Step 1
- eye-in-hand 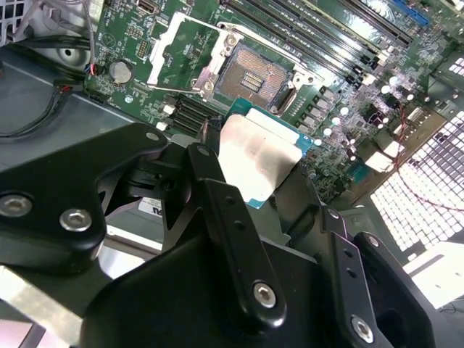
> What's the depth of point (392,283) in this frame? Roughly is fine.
10 cm
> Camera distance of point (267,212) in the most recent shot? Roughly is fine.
30 cm
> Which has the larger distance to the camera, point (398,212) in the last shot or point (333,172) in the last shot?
point (333,172) in the last shot
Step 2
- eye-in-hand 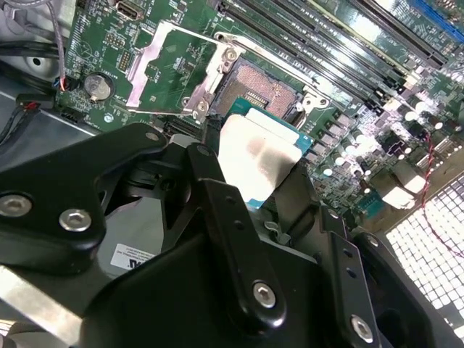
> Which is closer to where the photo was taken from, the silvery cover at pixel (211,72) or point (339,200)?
the silvery cover at pixel (211,72)
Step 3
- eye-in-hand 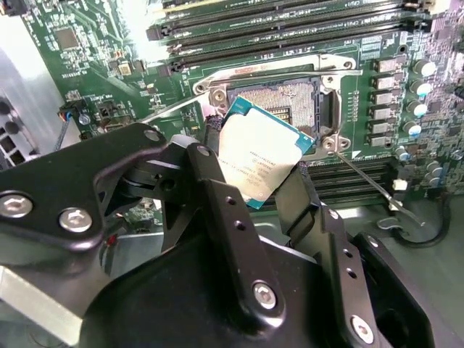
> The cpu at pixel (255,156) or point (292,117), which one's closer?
the cpu at pixel (255,156)
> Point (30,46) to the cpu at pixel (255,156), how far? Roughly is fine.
17 cm
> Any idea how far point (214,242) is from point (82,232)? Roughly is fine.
3 cm
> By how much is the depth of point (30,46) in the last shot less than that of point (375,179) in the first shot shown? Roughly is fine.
12 cm
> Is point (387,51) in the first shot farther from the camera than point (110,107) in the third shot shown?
yep
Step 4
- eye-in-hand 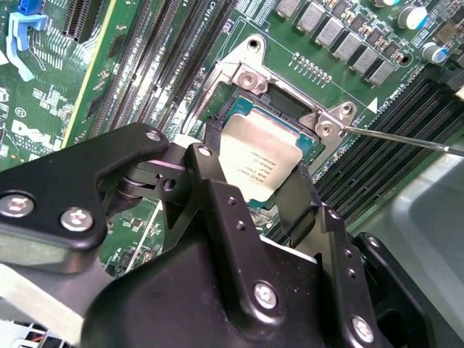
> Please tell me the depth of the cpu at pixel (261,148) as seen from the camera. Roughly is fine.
14 cm
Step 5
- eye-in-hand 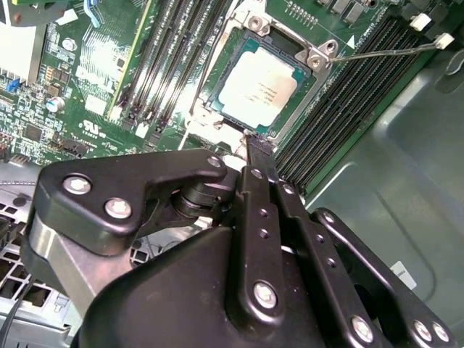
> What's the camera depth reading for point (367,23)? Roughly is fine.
18 cm
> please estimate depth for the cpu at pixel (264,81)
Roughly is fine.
19 cm
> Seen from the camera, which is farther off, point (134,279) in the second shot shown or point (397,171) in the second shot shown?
point (397,171) in the second shot shown
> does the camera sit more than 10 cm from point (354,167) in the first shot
yep
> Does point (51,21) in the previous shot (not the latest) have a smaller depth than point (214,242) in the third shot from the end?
nope
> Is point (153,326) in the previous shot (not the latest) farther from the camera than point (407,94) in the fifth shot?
nope
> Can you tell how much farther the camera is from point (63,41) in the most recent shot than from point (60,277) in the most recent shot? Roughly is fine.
11 cm
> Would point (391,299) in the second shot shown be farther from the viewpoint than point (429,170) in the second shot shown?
nope
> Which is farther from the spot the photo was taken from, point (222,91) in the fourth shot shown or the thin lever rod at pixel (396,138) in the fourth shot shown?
point (222,91) in the fourth shot shown
